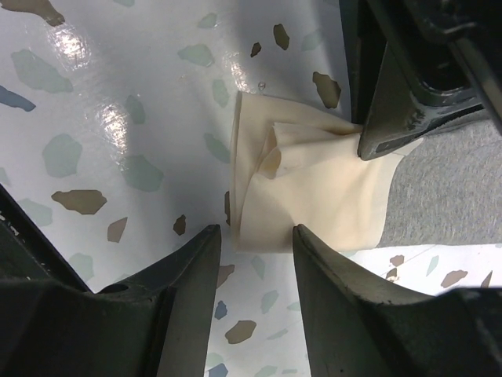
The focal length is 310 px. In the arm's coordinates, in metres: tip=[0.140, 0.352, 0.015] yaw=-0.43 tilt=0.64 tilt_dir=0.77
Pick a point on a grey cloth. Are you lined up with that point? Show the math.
Grey cloth: at (445, 196)
Where the gripper would land if it went straight down: (252, 228)
Offset right in the picture ~ 0.105 m
Offset up in the picture ~ 0.011 m
Picture right, in the arm's axes = (cos(yaw), sin(yaw)) = (cos(-0.43), sin(-0.43)) = (0.909, -0.417)
Picture up, in the arm's axes = (-sin(yaw), cos(yaw)) = (0.417, 0.909)
Move = offset right * picture right + offset up * picture up = 0.105 * (0.909, -0.417) + 0.011 * (0.417, 0.909) = (0.100, -0.034) m
Target = tip + move = (0.140, 0.352) + (0.100, -0.034) = (0.240, 0.318) m
Length of the move = sqrt(0.100**2 + (-0.034)**2) = 0.106 m
Lined up (within 0.02 m)? 0.106 >= 0.02, so no
